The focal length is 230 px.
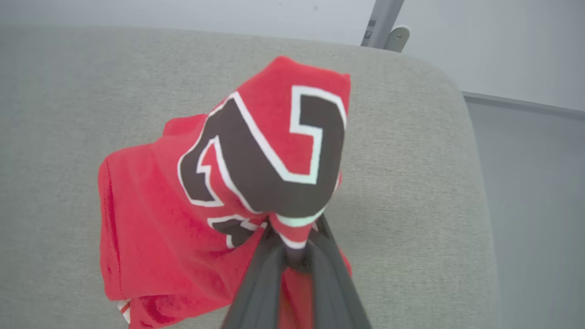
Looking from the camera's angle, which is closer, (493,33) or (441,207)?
(441,207)

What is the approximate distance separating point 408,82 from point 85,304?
428mm

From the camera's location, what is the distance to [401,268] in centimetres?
22.5

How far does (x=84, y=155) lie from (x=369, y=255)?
338 mm

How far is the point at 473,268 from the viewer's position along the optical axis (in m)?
0.209

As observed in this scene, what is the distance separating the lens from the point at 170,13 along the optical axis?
419 millimetres

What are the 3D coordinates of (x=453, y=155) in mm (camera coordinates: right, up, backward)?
(192, 32, -268)

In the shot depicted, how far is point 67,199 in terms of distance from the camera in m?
0.236

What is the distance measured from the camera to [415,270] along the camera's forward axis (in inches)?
8.86

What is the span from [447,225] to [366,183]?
94mm

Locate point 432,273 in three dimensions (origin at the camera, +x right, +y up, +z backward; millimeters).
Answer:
(140, -92, -224)

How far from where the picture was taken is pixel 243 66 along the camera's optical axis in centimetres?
27.6

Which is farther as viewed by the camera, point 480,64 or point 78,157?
point 480,64

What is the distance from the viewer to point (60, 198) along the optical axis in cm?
23.6

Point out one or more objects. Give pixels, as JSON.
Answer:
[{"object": "big black number", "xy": [274, 156]}]

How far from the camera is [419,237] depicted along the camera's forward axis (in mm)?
236

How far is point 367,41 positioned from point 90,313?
1.941ft
